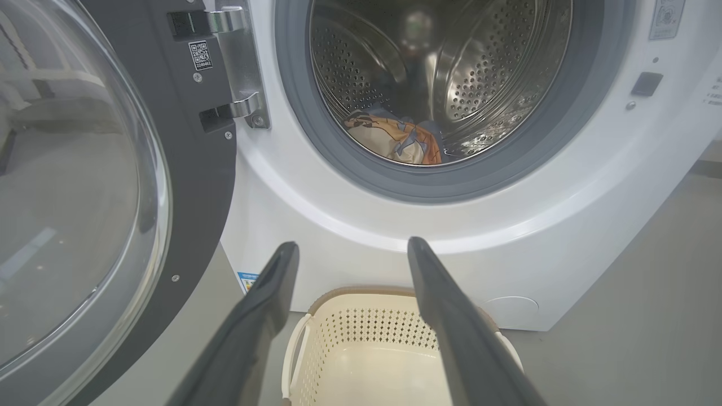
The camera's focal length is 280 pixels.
Seen from the camera, the steel drum @ (496, 56) lies at a depth of 568 mm.
The range offset of the surface at (458, 124) beyond the surface at (317, 134) is 324 mm.
In terms of distance to the camera, between the surface at (357, 349) and the surface at (305, 42) the larger belongs to the surface at (357, 349).
The segment joining the surface at (207, 43) and the steel drum @ (496, 56) has a length of 570 mm.
The distance between the lens and the surface at (207, 43) is 216 mm.
